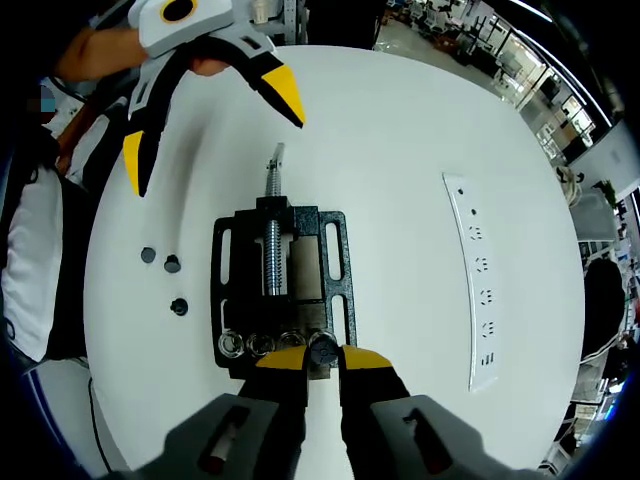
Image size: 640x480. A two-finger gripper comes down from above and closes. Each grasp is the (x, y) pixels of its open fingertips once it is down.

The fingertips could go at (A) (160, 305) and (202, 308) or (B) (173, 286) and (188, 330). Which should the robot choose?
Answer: A

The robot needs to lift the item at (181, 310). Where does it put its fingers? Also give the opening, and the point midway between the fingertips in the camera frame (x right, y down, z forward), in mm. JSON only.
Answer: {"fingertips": [[168, 301], [193, 313]], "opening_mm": 37, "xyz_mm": [-150, 64, 177]}

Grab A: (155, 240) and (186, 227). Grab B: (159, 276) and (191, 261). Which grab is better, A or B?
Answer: B

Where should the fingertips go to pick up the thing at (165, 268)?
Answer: [[160, 269], [187, 257]]

